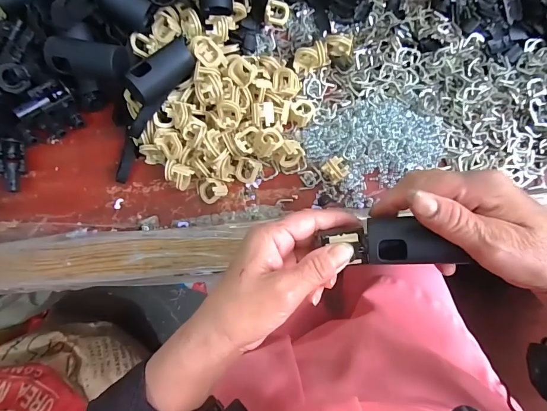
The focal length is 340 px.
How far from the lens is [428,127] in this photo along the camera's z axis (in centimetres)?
32.2

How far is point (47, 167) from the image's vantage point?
360mm

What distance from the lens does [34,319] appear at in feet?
3.180

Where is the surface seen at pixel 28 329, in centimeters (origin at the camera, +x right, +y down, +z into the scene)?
(-68.2, 34.4, 95.3)

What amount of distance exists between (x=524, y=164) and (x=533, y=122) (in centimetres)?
4.0

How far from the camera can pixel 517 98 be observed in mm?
318

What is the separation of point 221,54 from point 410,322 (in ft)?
1.097

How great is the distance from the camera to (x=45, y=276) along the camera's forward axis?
1.056 ft

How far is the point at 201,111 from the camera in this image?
33.3cm

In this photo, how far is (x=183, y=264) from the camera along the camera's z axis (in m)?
0.323

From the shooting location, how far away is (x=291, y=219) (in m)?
0.225

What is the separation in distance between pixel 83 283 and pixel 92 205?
0.079 metres

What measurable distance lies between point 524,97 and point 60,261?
462 millimetres

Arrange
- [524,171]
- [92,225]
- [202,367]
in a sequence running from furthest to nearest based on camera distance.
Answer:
[92,225] > [524,171] > [202,367]

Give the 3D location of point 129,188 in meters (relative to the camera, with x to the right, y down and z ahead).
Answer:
(-0.147, -0.017, 0.351)

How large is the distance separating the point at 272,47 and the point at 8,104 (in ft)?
0.888

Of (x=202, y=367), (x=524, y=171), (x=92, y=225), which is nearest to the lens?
(x=202, y=367)

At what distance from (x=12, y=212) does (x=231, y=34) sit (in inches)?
11.38

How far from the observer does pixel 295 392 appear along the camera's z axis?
27.9 centimetres

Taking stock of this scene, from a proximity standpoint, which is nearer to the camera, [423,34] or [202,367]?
[202,367]

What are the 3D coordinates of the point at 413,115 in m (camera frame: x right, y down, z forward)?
(0.133, -0.085, 0.325)

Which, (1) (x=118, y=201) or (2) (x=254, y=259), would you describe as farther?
(1) (x=118, y=201)

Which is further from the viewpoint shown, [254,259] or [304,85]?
[304,85]
